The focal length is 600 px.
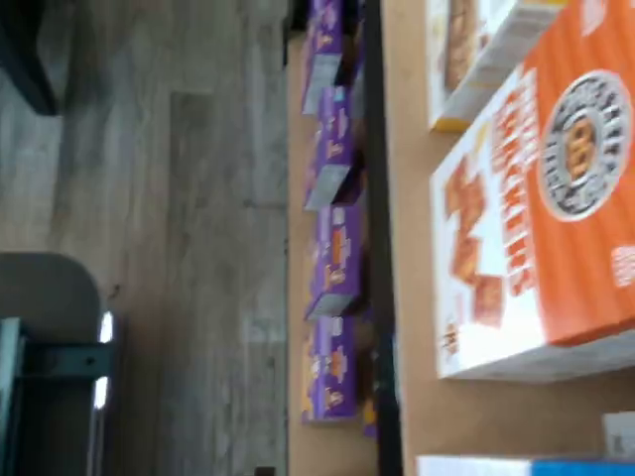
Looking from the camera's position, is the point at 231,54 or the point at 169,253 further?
the point at 231,54

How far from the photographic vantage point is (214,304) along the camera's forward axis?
1084mm

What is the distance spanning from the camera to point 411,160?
41.9 centimetres

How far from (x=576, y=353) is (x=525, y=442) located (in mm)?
129

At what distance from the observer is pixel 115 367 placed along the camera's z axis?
40.18 inches

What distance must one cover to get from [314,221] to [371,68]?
2.031ft

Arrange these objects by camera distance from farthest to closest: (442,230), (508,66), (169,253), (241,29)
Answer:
(241,29), (169,253), (442,230), (508,66)

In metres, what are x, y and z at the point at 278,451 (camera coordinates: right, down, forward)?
(-0.081, 0.345, 1.022)

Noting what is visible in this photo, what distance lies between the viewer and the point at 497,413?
37.2cm

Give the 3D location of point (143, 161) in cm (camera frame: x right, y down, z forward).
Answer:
(-34.9, -16.8, 114.8)

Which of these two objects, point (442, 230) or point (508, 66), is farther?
point (442, 230)

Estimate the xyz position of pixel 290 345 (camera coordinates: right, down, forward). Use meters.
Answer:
(-0.062, 0.167, 1.028)

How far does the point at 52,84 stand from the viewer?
1173mm

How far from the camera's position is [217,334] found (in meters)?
1.068

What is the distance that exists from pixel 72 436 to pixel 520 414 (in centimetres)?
52.1

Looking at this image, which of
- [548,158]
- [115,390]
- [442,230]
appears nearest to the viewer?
[548,158]

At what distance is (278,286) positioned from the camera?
3.660ft

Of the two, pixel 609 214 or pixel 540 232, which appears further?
pixel 540 232

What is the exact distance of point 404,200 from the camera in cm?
40.9

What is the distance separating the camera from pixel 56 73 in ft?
3.871

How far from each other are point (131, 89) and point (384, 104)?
2.868 feet

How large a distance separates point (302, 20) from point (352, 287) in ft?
2.071

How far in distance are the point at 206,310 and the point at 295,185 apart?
0.282 meters
